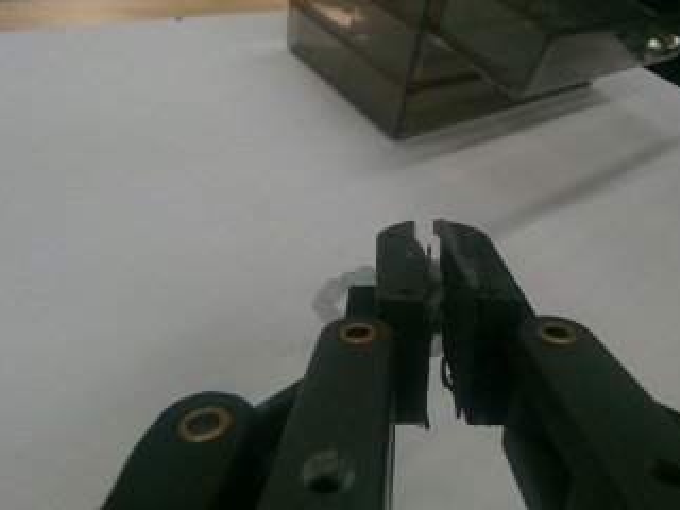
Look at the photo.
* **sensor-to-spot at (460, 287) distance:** 8.7 cm.
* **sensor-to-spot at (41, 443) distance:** 14.5 cm.
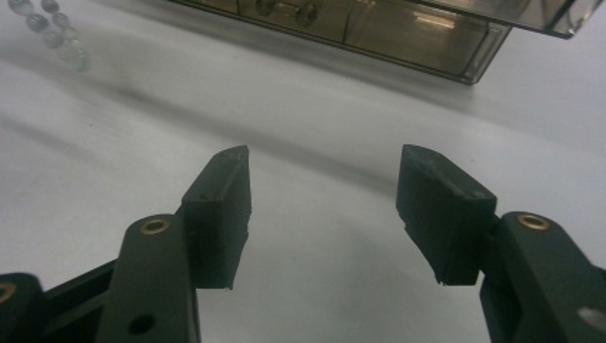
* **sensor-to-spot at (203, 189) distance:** 7.6 cm.
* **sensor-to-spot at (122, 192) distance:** 12.4 cm.
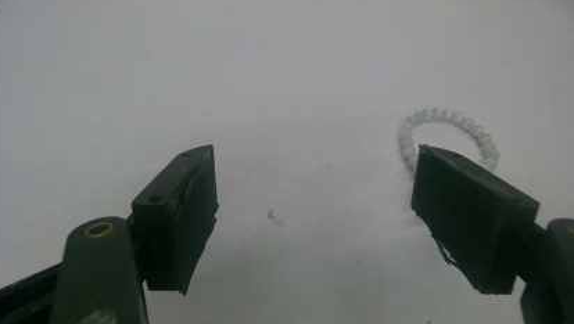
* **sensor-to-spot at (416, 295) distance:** 11.2 cm.
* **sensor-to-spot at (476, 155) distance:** 15.1 cm.
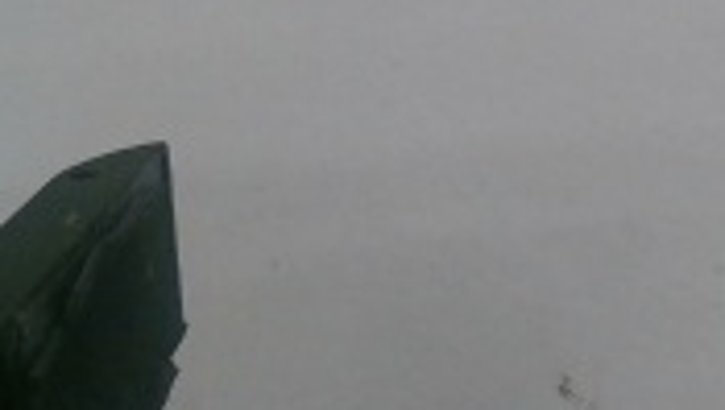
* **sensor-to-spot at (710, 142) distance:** 16.9 cm.
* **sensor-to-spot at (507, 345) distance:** 14.3 cm.
